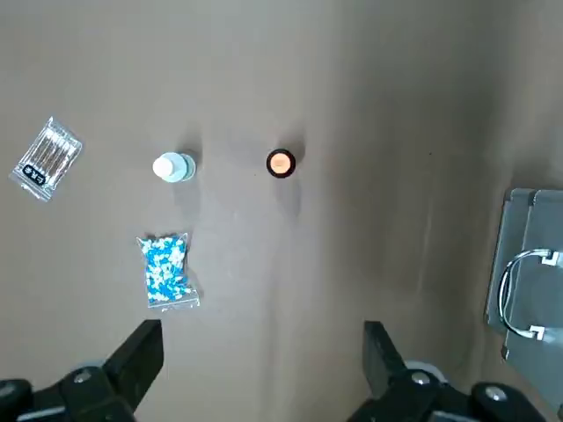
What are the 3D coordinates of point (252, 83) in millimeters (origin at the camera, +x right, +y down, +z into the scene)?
(-51, -223, 572)

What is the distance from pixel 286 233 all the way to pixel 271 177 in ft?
0.334

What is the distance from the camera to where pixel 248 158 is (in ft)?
1.927

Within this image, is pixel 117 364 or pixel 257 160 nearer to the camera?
pixel 117 364

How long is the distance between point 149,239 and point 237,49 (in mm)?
359

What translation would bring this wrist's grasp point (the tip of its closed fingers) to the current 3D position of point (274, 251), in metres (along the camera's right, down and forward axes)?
(-0.008, 0.013, 0.450)

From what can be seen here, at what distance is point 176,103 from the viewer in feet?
1.896

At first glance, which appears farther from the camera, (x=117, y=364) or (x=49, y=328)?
(x=49, y=328)

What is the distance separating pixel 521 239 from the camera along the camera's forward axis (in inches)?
20.81

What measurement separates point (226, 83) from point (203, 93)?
4.2 centimetres

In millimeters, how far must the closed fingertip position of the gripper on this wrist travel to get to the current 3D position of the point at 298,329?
493

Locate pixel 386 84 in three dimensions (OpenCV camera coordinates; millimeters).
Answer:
(173, -219, 568)

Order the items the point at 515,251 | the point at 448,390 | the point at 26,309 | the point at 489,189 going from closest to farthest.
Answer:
the point at 448,390, the point at 515,251, the point at 489,189, the point at 26,309

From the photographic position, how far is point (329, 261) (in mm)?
606

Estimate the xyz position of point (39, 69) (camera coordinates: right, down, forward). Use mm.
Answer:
(-414, -248, 575)

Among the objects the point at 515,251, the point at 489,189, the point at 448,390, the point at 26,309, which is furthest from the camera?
the point at 26,309

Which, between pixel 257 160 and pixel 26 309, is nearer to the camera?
pixel 257 160

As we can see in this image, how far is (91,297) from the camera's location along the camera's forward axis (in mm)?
623

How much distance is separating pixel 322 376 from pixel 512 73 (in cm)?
62.3

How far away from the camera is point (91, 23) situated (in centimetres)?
56.4

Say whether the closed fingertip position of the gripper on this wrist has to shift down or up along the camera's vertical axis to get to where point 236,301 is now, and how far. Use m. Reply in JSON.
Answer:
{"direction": "down", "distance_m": 0.104}

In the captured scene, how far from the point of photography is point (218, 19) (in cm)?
56.0

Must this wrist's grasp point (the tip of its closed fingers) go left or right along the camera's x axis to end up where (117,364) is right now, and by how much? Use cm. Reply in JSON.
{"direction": "left", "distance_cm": 4.4}

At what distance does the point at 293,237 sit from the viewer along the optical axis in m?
0.603

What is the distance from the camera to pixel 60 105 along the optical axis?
22.90 inches

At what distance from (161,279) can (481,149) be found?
1.972ft

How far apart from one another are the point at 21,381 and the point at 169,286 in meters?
0.536
